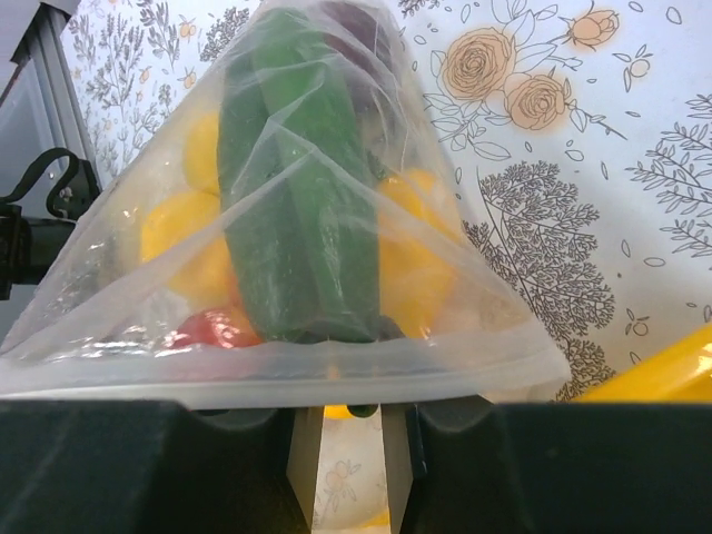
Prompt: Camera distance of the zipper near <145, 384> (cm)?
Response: Measured from the camera, the zipper near <145, 384> is 8 cm away.

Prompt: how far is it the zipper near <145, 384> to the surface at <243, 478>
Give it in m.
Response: The distance from the zipper near <145, 384> to the surface at <243, 478> is 0.03 m.

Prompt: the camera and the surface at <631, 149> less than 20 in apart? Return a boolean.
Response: True

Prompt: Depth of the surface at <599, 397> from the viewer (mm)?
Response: The surface at <599, 397> appears at a camera distance of 141 mm.

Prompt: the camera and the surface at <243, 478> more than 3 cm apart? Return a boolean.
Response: True

